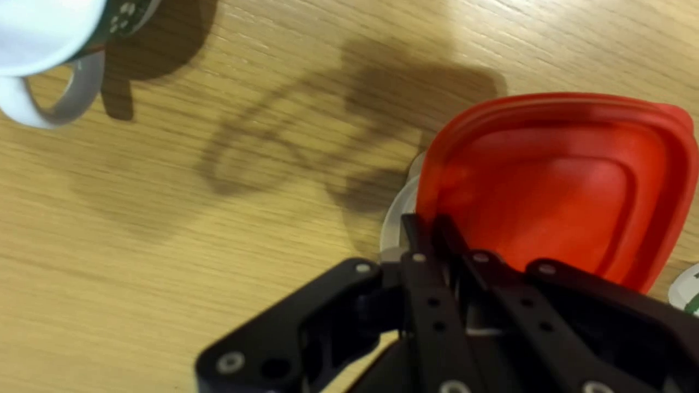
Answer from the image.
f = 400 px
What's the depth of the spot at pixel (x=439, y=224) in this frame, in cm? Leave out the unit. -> 16
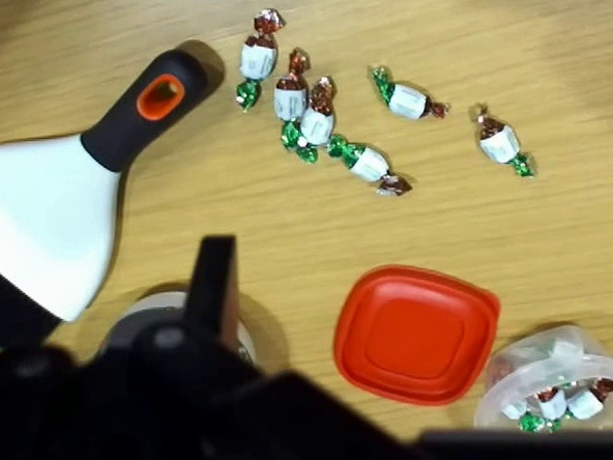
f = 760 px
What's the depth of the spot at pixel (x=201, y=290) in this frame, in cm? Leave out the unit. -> 13
